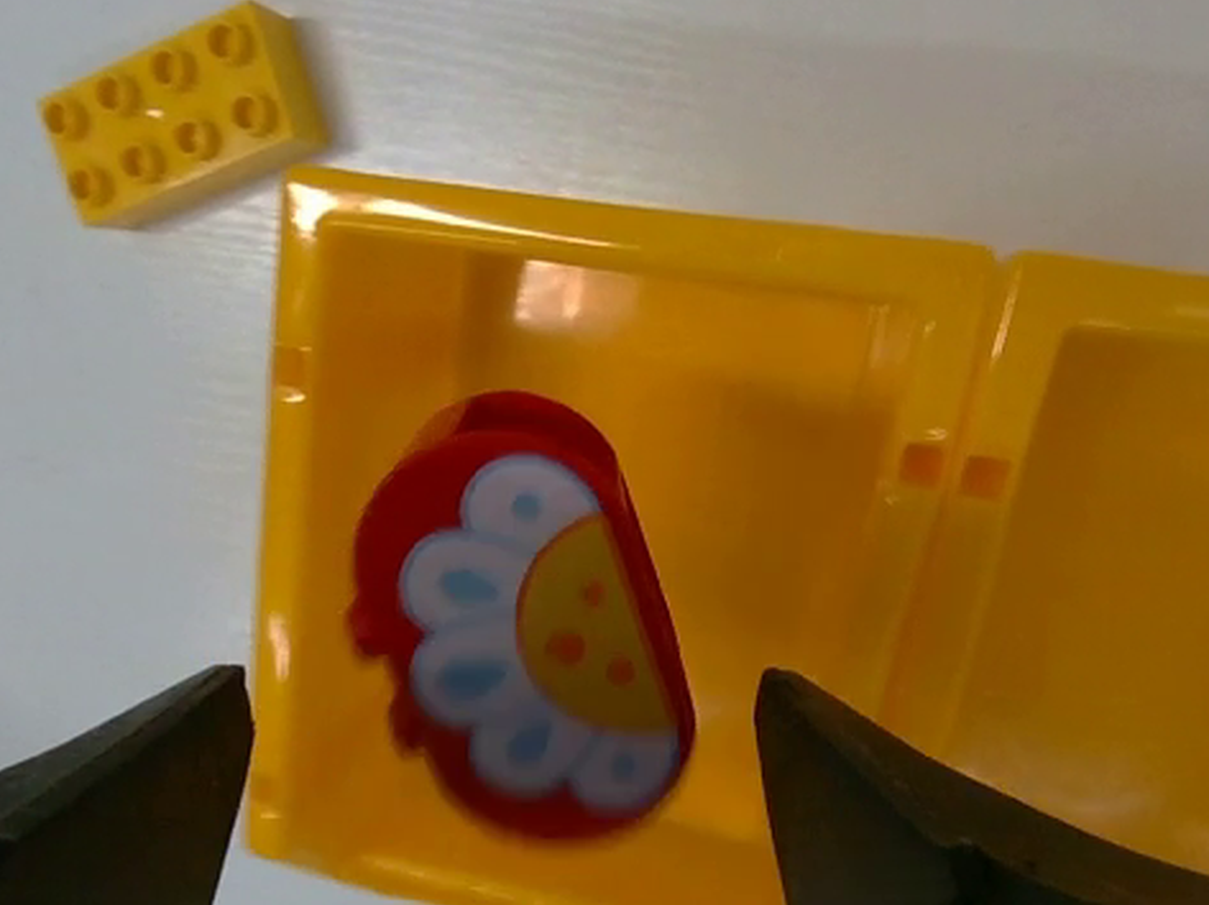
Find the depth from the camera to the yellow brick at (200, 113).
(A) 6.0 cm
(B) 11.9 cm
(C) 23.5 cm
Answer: (C) 23.5 cm
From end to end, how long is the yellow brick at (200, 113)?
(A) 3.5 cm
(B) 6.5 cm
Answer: (B) 6.5 cm
